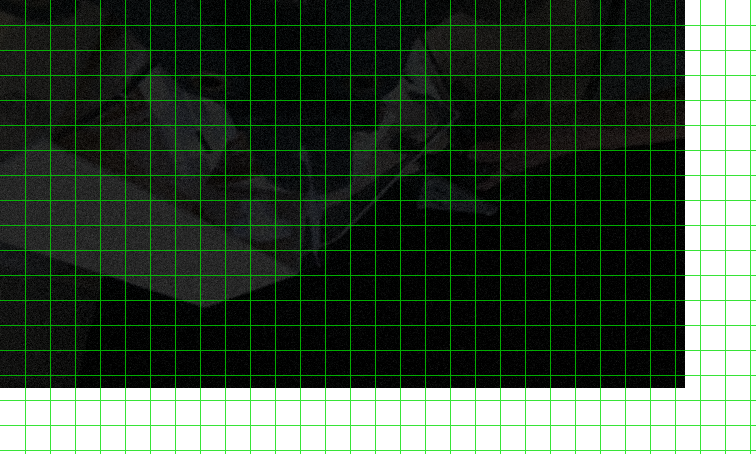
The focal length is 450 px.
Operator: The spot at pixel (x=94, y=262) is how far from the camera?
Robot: About 20 cm.
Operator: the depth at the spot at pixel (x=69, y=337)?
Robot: About 160 cm.
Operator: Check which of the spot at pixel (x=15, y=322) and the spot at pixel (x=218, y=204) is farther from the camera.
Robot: The spot at pixel (x=15, y=322).
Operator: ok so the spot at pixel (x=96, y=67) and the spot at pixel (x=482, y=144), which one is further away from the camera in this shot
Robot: The spot at pixel (x=482, y=144).
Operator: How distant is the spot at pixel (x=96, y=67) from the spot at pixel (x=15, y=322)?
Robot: About 171 cm.
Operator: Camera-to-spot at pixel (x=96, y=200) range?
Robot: About 16 cm.
